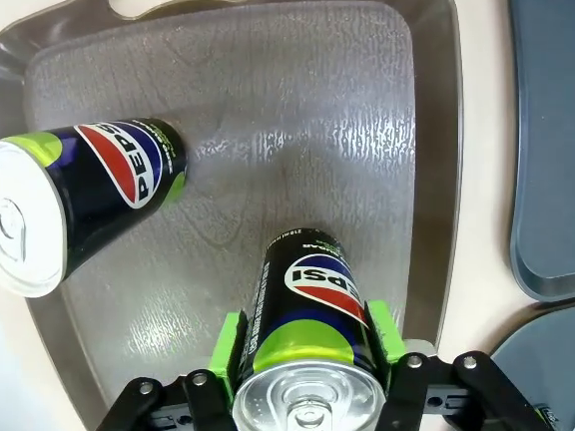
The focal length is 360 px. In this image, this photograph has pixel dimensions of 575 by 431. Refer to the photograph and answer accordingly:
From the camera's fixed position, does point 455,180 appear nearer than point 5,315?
Yes

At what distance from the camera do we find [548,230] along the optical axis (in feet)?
0.676

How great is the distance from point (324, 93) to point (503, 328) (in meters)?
0.217

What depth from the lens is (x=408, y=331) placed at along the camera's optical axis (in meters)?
0.231

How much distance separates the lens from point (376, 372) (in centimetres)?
9.8

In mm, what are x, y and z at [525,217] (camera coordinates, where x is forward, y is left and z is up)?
(204, -158, 0)

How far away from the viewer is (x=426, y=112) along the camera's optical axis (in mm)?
184

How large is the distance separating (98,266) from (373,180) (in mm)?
190

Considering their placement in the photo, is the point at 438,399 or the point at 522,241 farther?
the point at 522,241

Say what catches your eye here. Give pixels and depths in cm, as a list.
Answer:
- Pepsi can [312,300]: 12.0 cm

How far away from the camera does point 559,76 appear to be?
17.3 centimetres

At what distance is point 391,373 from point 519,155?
0.553ft

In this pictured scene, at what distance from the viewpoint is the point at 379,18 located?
0.563 ft

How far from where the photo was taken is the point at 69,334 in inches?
9.52

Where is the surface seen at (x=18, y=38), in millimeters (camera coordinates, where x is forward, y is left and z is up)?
(164, 171, 116)

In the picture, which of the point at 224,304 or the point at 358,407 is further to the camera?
the point at 224,304

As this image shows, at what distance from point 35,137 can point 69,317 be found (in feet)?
0.671

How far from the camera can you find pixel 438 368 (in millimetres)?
95
